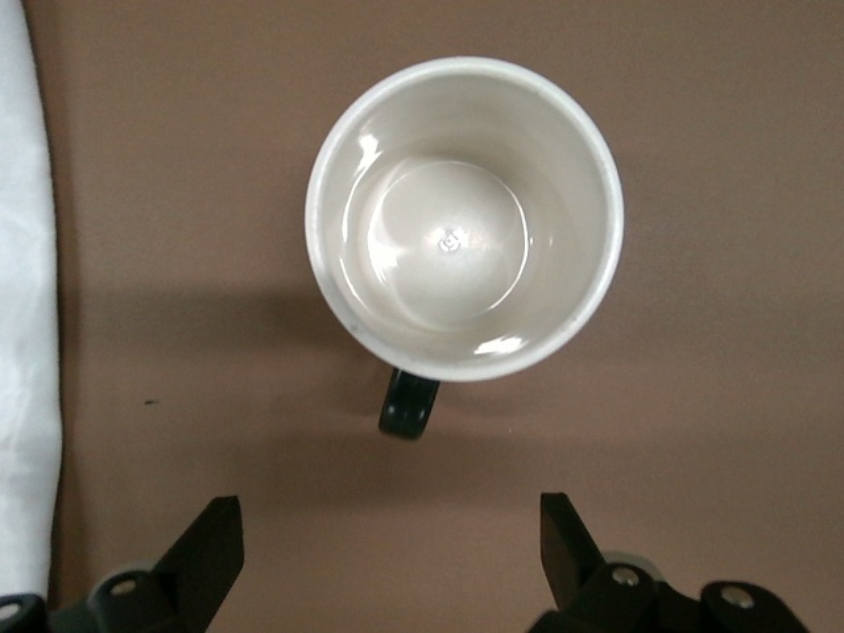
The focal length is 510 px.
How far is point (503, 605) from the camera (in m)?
0.246
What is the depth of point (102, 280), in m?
0.237
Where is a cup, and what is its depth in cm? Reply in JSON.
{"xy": [464, 207], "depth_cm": 23.1}
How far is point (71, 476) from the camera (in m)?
0.243
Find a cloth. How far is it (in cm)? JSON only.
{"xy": [30, 422], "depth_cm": 23.2}
